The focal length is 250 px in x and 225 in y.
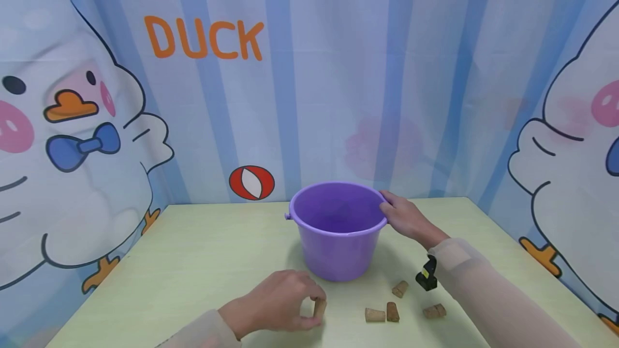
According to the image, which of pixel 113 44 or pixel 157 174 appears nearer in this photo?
pixel 113 44

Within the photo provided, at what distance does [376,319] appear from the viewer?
1.517 ft

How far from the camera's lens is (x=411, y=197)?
0.835 m

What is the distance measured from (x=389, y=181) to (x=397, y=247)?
0.243 meters

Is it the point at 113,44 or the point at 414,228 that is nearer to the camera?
the point at 414,228

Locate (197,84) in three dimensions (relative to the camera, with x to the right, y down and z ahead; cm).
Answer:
(-28.6, -25.0, 63.3)

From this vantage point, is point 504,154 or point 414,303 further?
point 504,154

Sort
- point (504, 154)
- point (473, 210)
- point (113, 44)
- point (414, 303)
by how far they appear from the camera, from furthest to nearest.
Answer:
point (473, 210) > point (504, 154) > point (113, 44) > point (414, 303)

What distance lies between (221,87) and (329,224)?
0.470 m

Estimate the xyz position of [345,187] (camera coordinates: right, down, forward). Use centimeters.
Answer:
(8.4, 3.4, 59.6)

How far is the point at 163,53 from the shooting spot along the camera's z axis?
23.26 inches

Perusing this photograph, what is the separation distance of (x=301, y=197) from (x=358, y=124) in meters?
0.287

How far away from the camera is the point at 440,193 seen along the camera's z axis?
845 millimetres

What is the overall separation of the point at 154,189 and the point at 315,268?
543 millimetres

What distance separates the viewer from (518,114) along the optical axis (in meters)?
0.626

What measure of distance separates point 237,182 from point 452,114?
26.12 inches

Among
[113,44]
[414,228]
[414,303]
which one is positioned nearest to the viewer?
[414,228]

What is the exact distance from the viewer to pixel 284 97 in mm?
656

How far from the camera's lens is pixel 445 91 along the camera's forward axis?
0.658 meters

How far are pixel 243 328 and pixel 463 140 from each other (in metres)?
0.744

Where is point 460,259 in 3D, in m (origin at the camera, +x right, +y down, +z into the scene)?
(0.216, 0.135, 0.359)

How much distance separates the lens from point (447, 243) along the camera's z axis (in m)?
0.384

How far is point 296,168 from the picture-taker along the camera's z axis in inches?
30.05
